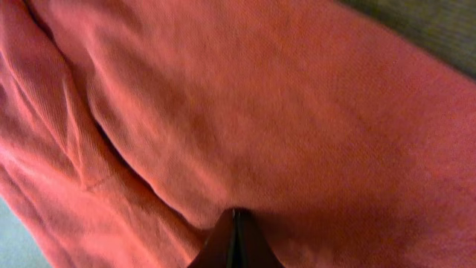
<question>What forward distance along the tool axis separates the fingertips from the cloth seen at (192, 108)?</question>
<answer>That'd be 2.2 centimetres.</answer>
<question>Is the target, the cloth seen at (192, 108), left or right of where the fingers are?</question>
<answer>For the cloth seen at (192, 108), it's left.</answer>
